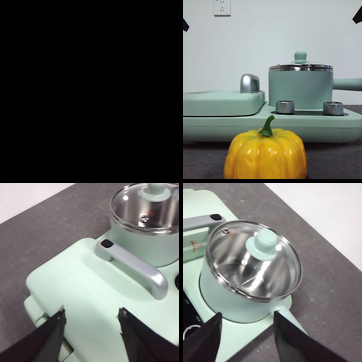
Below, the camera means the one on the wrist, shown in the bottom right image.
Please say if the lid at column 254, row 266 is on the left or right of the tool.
right
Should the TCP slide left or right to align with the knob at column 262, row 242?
right
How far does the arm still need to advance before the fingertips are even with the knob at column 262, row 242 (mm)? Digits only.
138
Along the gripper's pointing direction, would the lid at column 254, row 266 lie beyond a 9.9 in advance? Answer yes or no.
No.
